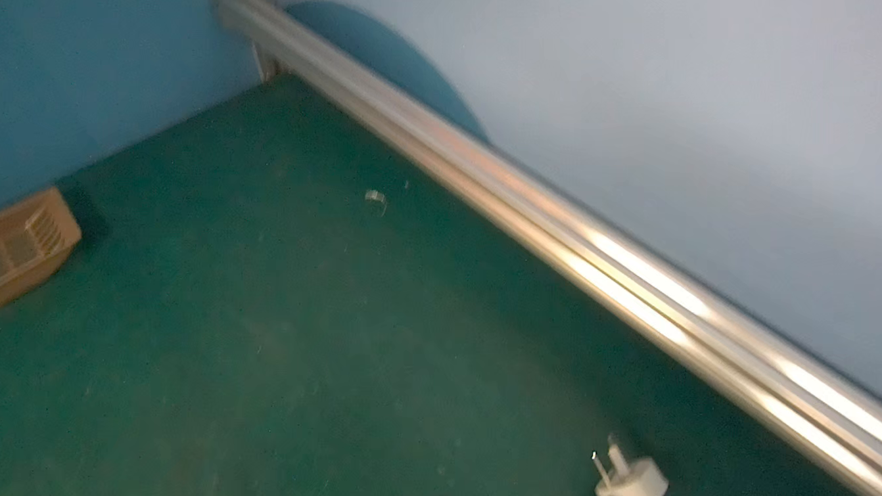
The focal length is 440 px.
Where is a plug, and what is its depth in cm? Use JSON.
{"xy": [629, 489], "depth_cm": 26.8}
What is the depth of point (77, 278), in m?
0.400
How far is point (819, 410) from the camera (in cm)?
23.5
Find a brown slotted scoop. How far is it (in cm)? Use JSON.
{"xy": [2, 255], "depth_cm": 40.6}
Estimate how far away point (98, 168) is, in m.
0.491
